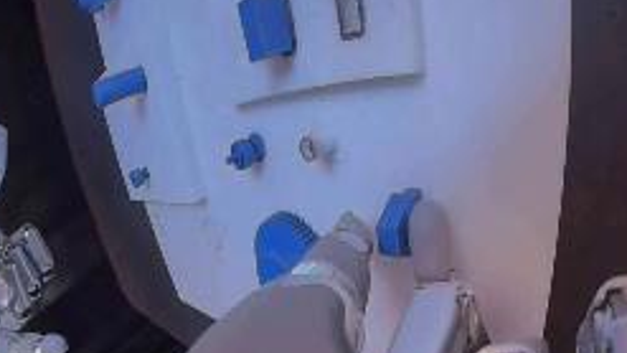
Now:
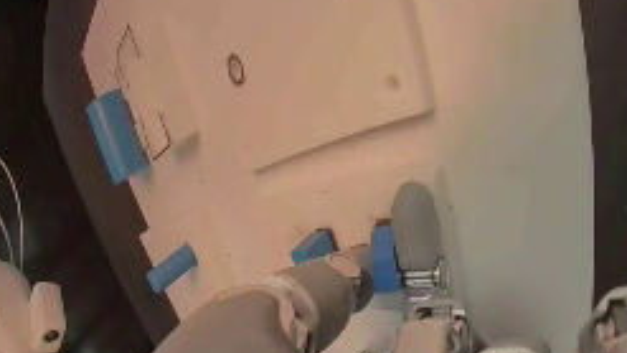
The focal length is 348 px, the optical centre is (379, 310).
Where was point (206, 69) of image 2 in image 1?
out of view
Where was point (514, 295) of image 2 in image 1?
[489, 59]
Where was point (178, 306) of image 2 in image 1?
[124, 162]
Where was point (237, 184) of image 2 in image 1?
out of view
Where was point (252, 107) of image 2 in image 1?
out of view
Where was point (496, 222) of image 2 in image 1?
out of view
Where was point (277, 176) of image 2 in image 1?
out of view
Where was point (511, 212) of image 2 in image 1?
out of view
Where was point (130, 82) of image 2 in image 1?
out of view
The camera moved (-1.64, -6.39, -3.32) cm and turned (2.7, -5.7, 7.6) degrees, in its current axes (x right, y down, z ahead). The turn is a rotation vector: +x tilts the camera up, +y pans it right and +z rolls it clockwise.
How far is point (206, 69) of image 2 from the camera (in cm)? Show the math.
In image 1: out of view, so can't triangulate
Depth by eye ≈ 15.6 cm
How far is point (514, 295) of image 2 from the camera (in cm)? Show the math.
In image 1: (489, 59)
Lens distortion: too large to triangulate
Depth by eye ≈ 13.6 cm
